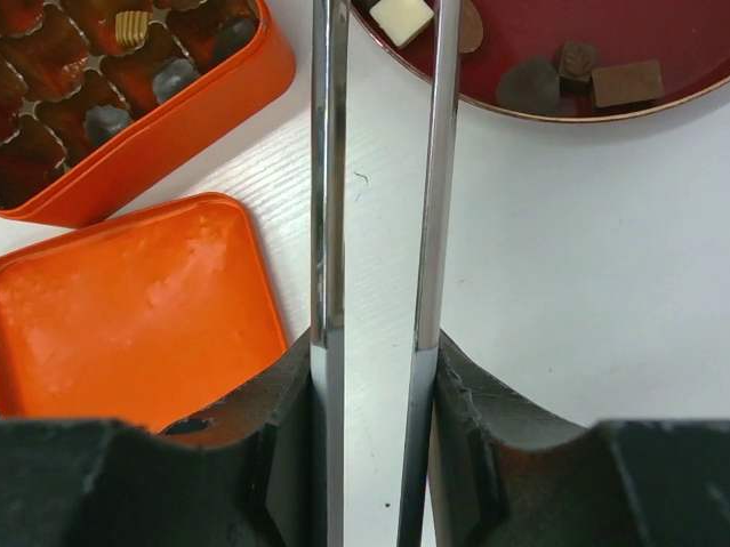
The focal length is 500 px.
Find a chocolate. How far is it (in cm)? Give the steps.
Position in the image: (628, 85)
Endpoints: (593, 89), (661, 79)
Size in the image = √((661 - 593)² + (89 - 79)²) = 69 px
Real size ≈ 3.7 cm
Distance = focal length × real size / size in the image = 500 × 3.7 / 69 = 26.8 cm
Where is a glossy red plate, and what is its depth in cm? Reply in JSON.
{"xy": [710, 39], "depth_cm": 27.7}
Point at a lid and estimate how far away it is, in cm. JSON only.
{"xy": [123, 313], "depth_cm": 30.6}
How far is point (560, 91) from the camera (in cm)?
27.9
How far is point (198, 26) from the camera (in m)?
0.28
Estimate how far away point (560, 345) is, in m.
0.29
